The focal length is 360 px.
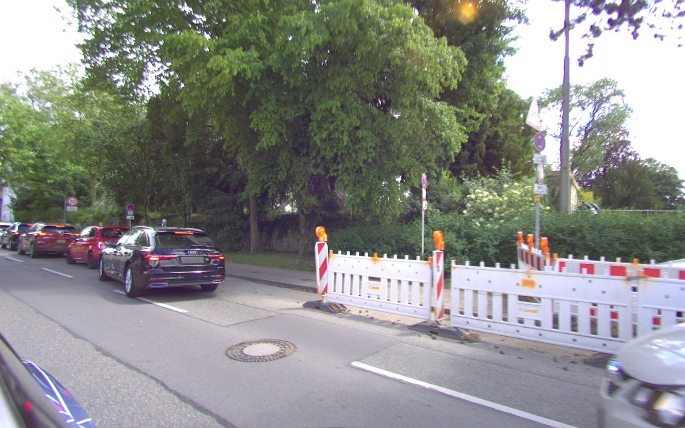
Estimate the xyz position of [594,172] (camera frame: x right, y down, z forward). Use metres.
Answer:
(54.28, -8.23, 74.92)

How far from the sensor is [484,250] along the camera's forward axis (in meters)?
9.22

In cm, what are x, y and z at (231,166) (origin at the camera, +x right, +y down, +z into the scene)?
(-575, -247, 1929)

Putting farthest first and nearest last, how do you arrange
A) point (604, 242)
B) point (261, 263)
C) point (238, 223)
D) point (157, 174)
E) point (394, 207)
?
point (157, 174) > point (238, 223) > point (261, 263) > point (394, 207) > point (604, 242)

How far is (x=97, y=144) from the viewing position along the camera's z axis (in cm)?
1894

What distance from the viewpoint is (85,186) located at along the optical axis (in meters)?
36.8

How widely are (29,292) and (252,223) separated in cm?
1028

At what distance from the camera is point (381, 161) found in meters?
12.2

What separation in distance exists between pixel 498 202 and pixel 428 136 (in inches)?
117

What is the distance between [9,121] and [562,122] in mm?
45602

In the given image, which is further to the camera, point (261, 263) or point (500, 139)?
point (500, 139)

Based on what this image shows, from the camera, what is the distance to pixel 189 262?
7.09 meters

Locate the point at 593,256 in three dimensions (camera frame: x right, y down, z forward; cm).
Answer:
(584, 96, 810)

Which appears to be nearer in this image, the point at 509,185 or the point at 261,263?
the point at 509,185

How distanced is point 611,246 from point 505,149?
58.0 feet

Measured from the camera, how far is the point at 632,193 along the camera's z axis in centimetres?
6162

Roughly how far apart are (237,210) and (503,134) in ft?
60.7

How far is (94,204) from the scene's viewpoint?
3519 centimetres

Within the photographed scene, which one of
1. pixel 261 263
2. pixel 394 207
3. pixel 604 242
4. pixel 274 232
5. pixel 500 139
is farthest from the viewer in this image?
pixel 500 139

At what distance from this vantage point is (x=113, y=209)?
37.1 meters

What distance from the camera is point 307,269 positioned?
11.8m

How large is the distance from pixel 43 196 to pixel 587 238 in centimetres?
5106

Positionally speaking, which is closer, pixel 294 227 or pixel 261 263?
pixel 261 263
